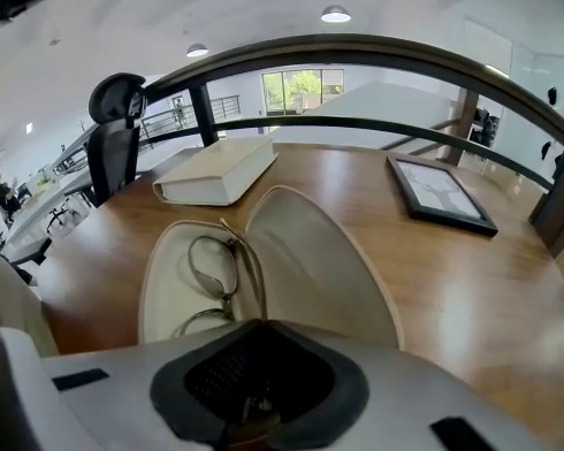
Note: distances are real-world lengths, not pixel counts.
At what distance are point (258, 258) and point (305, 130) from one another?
1.975 meters

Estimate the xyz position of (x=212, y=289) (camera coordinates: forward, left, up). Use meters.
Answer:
(0.134, 0.058, -0.054)

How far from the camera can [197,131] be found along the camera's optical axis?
597 millimetres

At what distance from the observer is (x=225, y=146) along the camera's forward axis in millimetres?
332

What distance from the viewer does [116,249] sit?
189 mm

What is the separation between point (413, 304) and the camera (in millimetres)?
118

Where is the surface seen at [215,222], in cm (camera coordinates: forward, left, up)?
(21.2, 8.4, 0.4)

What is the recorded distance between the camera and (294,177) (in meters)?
0.292

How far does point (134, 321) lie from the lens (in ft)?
0.378

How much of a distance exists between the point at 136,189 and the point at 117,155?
31.1 cm

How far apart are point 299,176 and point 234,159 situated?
11.3 centimetres

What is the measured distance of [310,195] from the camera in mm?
247

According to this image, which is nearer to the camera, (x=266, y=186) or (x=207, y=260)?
(x=207, y=260)

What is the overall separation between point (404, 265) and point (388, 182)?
0.570ft

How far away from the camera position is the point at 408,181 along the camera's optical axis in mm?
247

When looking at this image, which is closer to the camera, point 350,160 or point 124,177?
point 350,160

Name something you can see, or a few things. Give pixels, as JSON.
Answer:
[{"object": "glasses", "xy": [213, 268]}]
